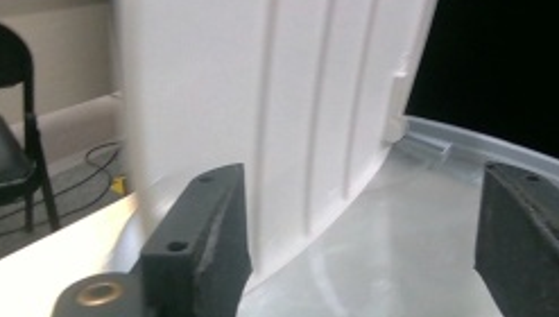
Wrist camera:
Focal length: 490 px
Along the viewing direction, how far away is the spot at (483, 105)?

1206 mm

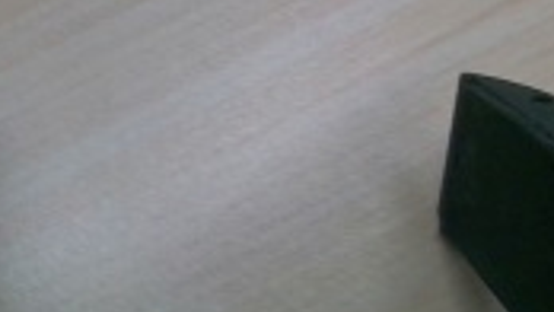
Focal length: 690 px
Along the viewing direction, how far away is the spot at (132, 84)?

112 mm

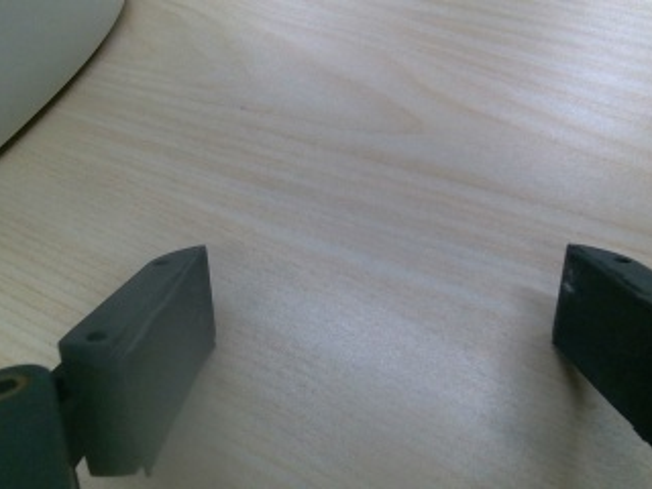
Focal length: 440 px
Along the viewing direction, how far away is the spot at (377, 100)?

158 mm

